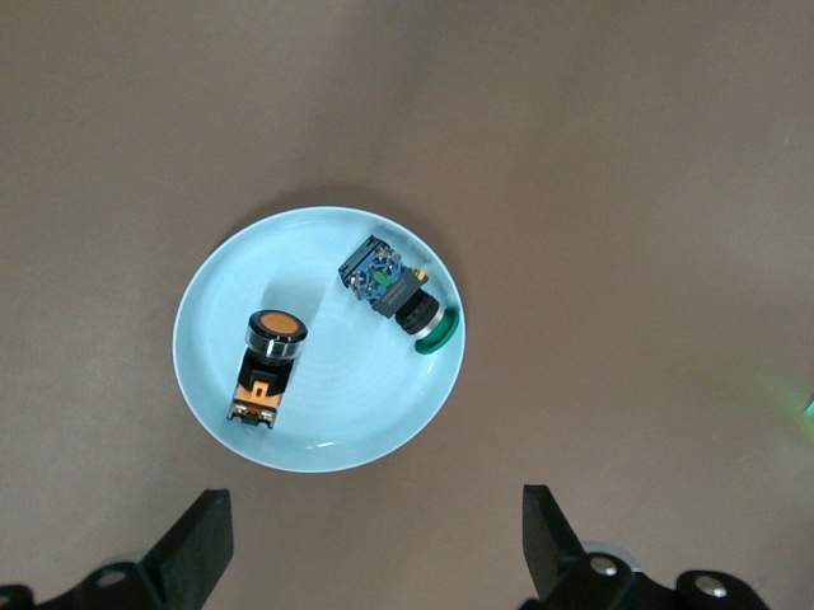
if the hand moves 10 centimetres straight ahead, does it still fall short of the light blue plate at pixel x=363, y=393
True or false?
True.
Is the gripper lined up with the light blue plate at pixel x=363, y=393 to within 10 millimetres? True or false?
False.
